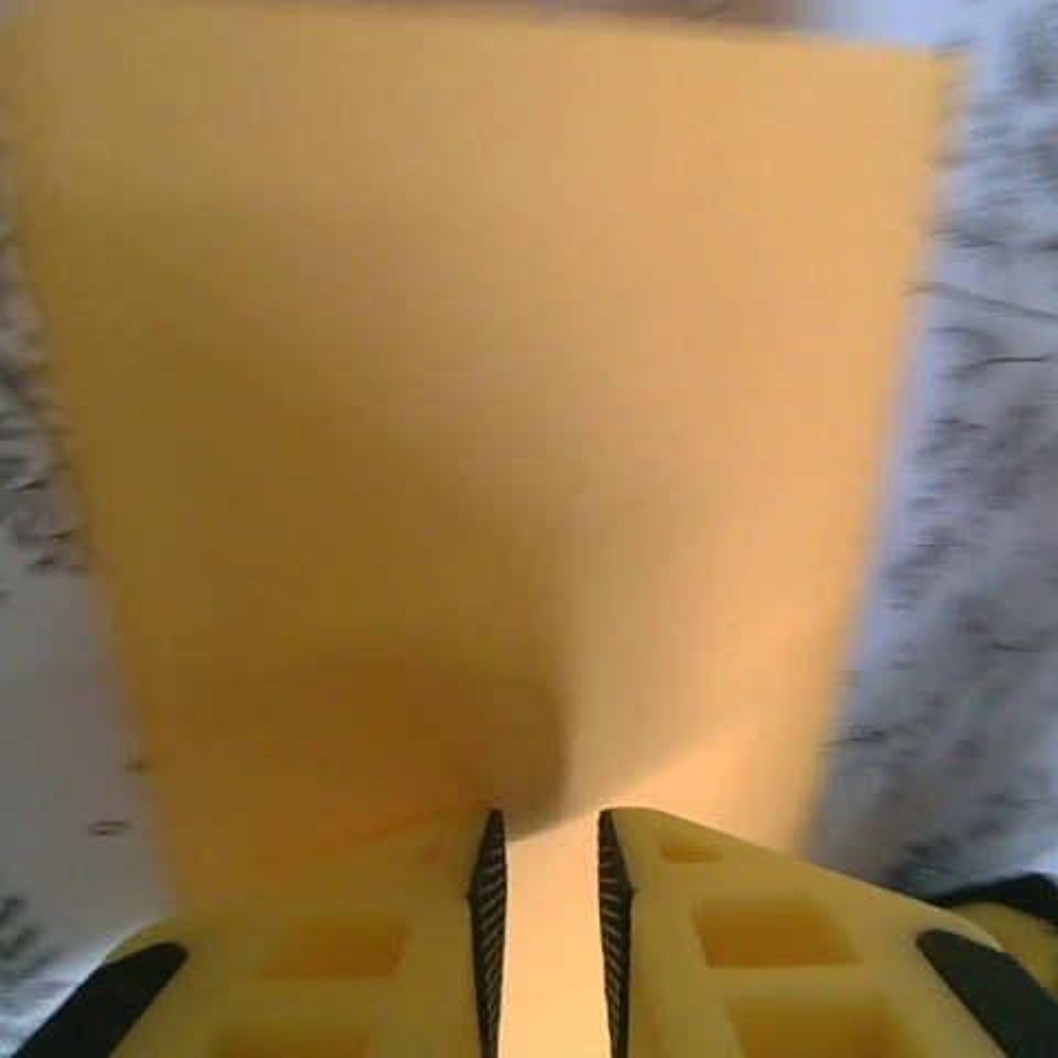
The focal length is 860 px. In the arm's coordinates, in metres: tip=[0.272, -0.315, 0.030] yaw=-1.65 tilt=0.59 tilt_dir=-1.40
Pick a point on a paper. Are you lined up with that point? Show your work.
Paper: pixel (463, 397)
Going straight down, the gripper lands at: (480, 772)
Offset right in the image ≈ -0.001 m
Offset up in the image ≈ 0.047 m
Image right, in the arm's axes = (cos(yaw), sin(yaw)) = (cos(-1.65), sin(-1.65)) = (-0.079, -0.997)
Image up, in the arm's axes = (-sin(yaw), cos(yaw)) = (0.997, -0.079)
Move = offset right × image right + offset up × image up = -0.001 × (-0.079, -0.997) + 0.047 × (0.997, -0.079) = (0.047, -0.003) m
Target = tip + move = (0.272, -0.315) + (0.047, -0.003) = (0.319, -0.318) m
Length of the move = √(0.047² + (-0.003)²) = 0.047 m
Lined up (within 0.02 m)? 0.047 ≥ 0.02, so no
